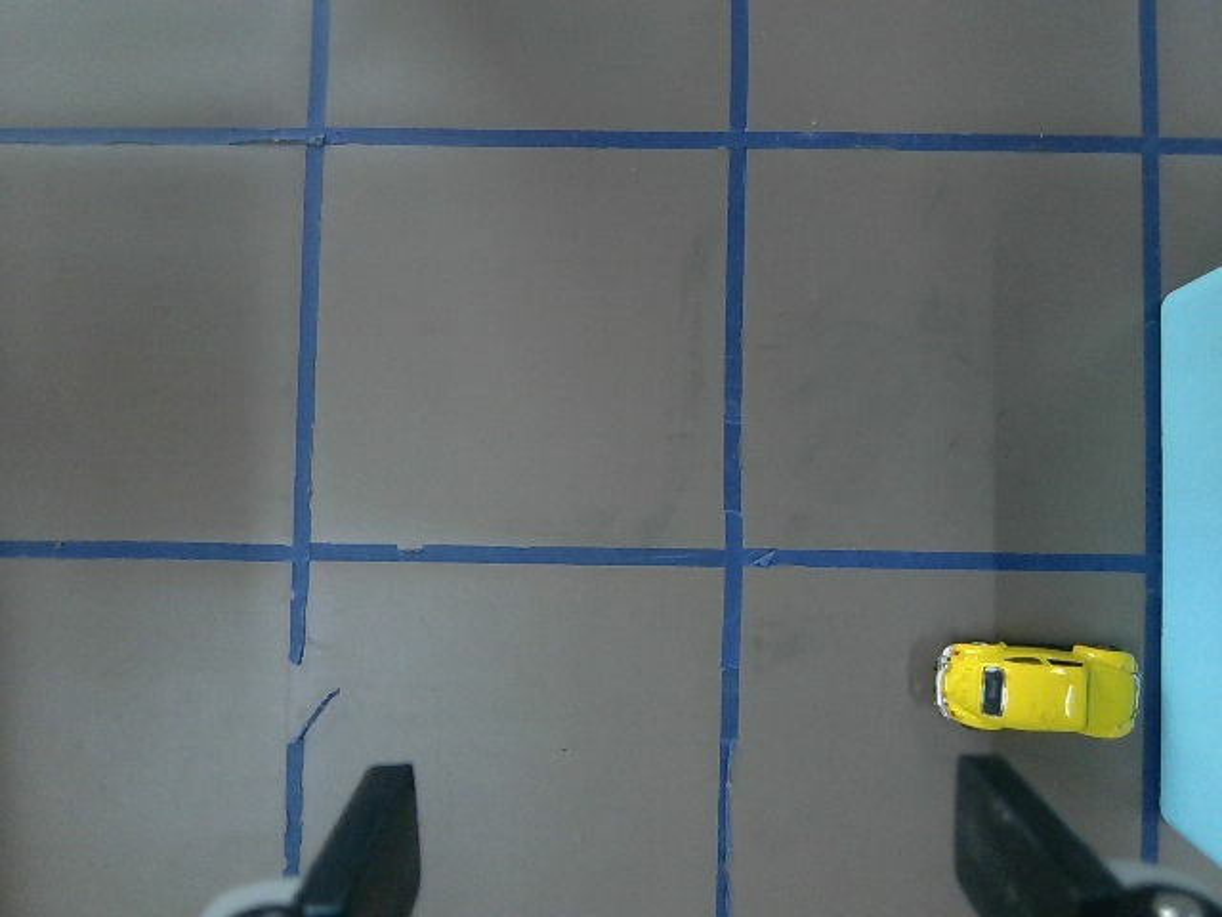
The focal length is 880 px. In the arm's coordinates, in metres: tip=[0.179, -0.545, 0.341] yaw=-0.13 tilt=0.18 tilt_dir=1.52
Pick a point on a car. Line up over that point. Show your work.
Car: at (995, 686)
Where the gripper would land: (649, 611)
Gap right in the image ≈ 0.182 m
Gap up in the image ≈ -0.040 m
Image right, in the arm's axes = (cos(yaw), sin(yaw)) = (cos(-0.13), sin(-0.13)) = (0.992, -0.130)
Image up, in the arm's axes = (-sin(yaw), cos(yaw)) = (0.130, 0.992)
Move = gap right * image right + gap up * image up = 0.182 * (0.992, -0.130) + (-0.040) * (0.130, 0.992) = (0.175, -0.063) m
New position = tip + move = (0.179, -0.545) + (0.175, -0.063) = (0.354, -0.608) m
Length of the move = sqrt(0.175^2 + (-0.063)^2) = 0.186 m
Lined up before the move (within 0.02 m)? 0.186 >= 0.02, so no
